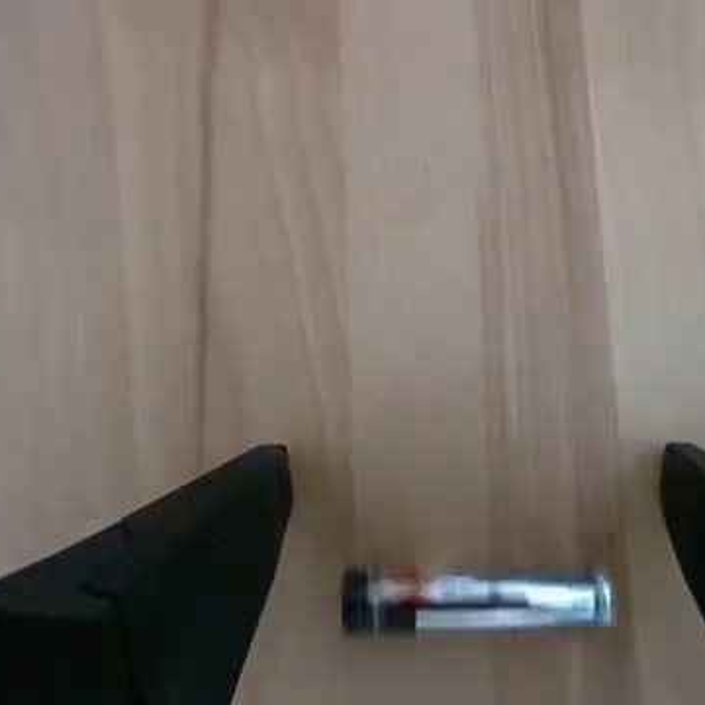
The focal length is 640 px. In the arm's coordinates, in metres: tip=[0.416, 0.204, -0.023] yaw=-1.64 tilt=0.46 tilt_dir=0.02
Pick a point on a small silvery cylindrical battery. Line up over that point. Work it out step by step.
Small silvery cylindrical battery: pixel (408, 600)
Going straight down, the gripper lands at: (480, 462)
Gap right in the picture ~ -0.011 m
Gap up in the picture ~ -0.017 m
Picture right, in the arm's axes = (cos(yaw), sin(yaw)) = (cos(-1.64), sin(-1.64)) = (-0.069, -0.998)
Picture up, in the arm's axes = (-sin(yaw), cos(yaw)) = (0.998, -0.069)
Move = gap right * picture right + gap up * picture up = -0.011 * (-0.069, -0.998) + (-0.017) * (0.998, -0.069) = (-0.016, 0.012) m
Goal = tip + move = (0.416, 0.204) + (-0.016, 0.012) = (0.400, 0.216) m
Length of the move = sqrt((-0.016)**2 + 0.012**2) = 0.02000 m
Lined up to begin with (within 0.02 m)? 0.02000 >= 0.02, so no
